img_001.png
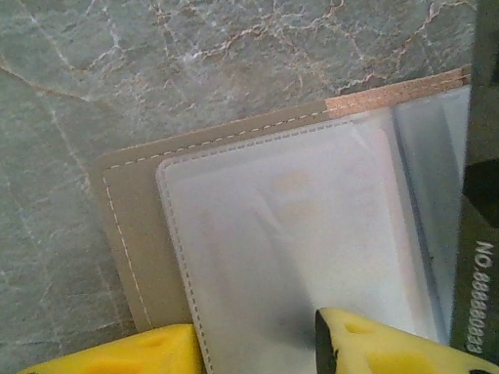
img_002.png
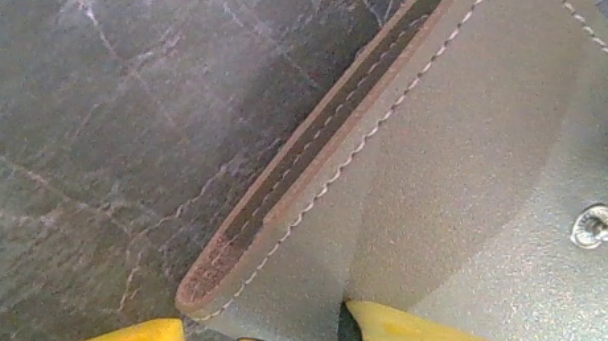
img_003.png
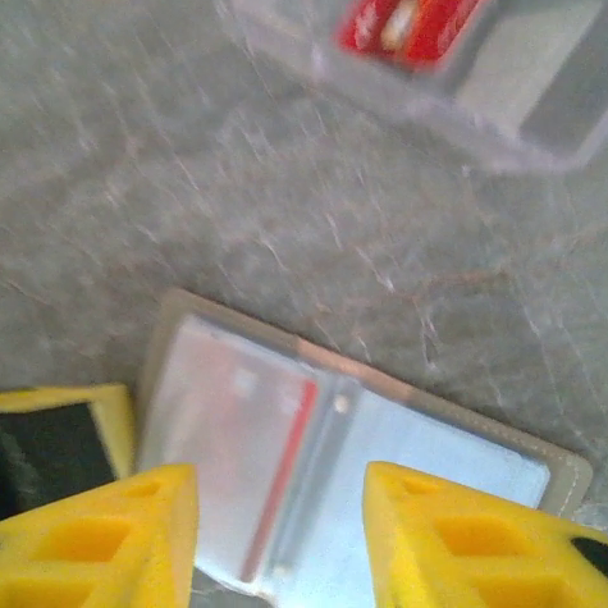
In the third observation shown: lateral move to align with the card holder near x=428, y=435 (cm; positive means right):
+4.9
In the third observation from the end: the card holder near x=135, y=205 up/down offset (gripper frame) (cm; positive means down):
-2.7
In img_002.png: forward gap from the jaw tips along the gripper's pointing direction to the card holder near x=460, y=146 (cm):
0.6
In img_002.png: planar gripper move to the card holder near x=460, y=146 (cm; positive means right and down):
(+3.2, -3.4)
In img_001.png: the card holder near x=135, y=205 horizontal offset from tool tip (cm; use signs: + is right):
-2.9
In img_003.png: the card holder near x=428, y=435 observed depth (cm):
16.5
